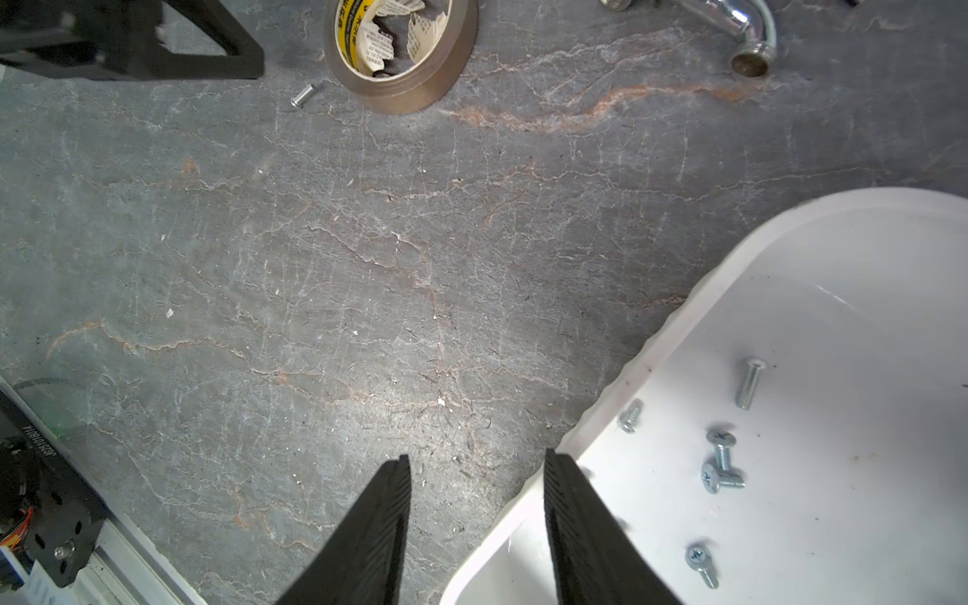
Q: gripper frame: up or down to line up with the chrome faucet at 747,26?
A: up
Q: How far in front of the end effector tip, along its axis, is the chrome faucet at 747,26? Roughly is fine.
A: 13 cm
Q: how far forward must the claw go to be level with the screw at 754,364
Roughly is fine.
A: 7 cm
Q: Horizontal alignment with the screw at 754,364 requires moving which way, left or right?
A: right
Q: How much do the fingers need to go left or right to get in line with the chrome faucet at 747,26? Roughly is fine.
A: right by 13 cm
